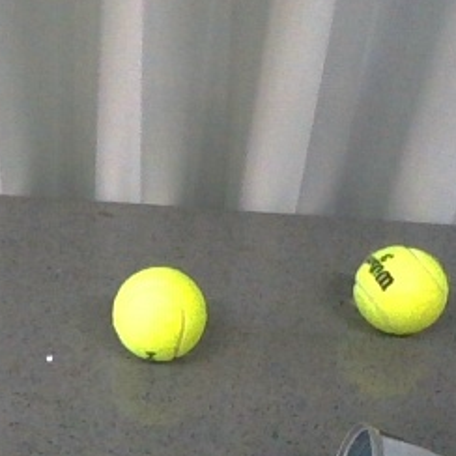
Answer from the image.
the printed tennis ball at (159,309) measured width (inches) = 3
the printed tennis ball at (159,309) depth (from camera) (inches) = 20
